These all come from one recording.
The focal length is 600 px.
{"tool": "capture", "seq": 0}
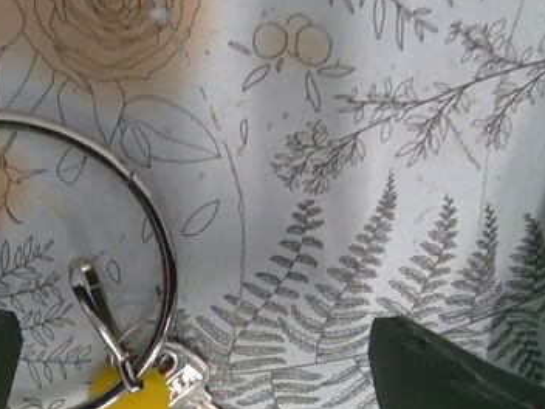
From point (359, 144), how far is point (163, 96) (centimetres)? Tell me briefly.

Roughly 5.1 cm.

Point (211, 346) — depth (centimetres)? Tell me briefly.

Depth: 16.4 cm.

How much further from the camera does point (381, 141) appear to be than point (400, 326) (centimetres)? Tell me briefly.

Around 2.3 cm deeper.

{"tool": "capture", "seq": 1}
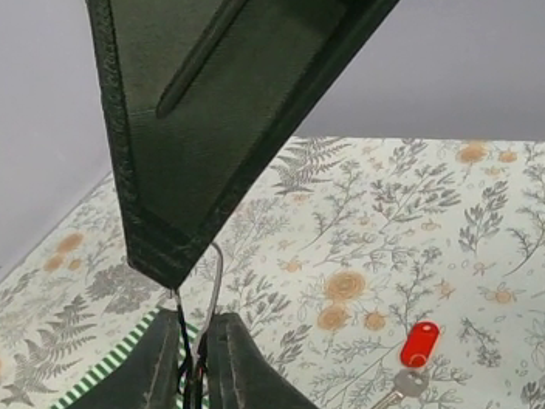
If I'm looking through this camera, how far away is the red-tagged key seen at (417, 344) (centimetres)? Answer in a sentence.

The red-tagged key seen at (417, 344) sits about 50.5 cm away.

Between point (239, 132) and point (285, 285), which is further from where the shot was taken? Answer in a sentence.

That's point (285, 285).

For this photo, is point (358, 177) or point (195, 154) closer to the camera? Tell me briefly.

Closer: point (195, 154)

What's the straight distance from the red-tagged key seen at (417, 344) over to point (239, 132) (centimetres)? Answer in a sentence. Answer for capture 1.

That's roughly 42.3 cm.

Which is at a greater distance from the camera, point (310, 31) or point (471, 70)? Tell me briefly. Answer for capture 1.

point (471, 70)

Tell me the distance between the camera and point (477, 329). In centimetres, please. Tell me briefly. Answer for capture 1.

Estimated at 50.5 cm.

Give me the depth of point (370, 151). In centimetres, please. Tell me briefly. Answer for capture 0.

Depth: 15.9 cm.

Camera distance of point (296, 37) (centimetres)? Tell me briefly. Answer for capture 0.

Roughly 14.6 cm from the viewpoint.

